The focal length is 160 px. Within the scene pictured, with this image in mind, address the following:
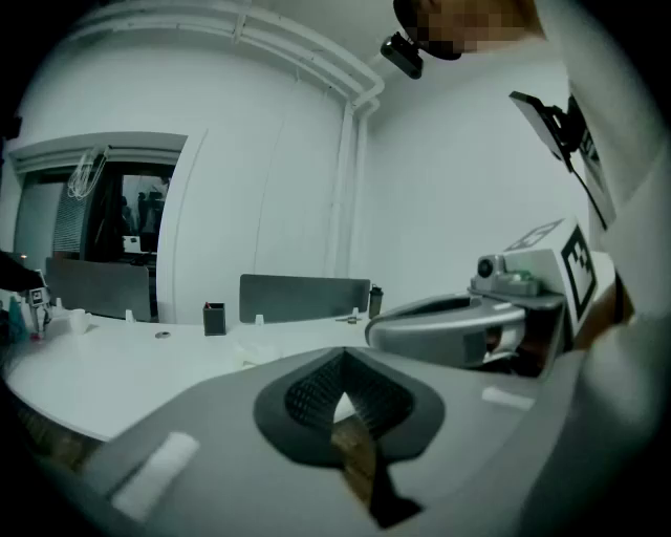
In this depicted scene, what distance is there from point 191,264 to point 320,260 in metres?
0.818

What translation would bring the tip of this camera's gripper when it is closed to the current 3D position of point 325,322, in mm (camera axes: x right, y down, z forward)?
(-70, 249, 737)

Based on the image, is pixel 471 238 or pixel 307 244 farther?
pixel 307 244

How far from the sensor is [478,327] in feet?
0.206

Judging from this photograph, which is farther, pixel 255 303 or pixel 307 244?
pixel 307 244

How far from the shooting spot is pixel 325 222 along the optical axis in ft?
3.794

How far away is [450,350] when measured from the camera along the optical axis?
7.0 cm

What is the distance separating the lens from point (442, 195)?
0.892 meters

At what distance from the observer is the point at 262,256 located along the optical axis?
91.2cm

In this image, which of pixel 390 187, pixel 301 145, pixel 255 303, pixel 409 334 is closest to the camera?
pixel 409 334

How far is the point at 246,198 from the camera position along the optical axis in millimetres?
819

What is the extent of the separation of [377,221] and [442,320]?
4.204 ft

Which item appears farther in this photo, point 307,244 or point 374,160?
point 374,160

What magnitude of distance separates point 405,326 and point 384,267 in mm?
1160

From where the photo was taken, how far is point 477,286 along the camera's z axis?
121mm

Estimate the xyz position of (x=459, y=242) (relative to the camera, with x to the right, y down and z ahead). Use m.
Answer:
(0.748, -0.153, 0.818)

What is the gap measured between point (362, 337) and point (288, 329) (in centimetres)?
34.5

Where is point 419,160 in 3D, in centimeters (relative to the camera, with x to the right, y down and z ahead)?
(64.2, -82.9, 100.6)

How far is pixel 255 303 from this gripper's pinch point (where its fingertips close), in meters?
0.701

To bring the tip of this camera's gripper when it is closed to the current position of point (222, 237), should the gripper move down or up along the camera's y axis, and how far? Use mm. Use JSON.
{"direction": "up", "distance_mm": 223}

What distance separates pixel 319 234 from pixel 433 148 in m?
1.107

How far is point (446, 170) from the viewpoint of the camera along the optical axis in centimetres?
86.5

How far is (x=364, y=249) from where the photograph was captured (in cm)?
128.4

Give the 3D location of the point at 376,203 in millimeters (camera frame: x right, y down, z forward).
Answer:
(341, -546, 1274)

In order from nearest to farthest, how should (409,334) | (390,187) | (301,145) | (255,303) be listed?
(409,334)
(255,303)
(301,145)
(390,187)

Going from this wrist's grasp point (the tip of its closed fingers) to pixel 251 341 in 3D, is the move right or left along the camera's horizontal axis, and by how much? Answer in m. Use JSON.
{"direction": "left", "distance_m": 0.344}

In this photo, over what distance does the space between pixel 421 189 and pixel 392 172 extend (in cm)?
33.0
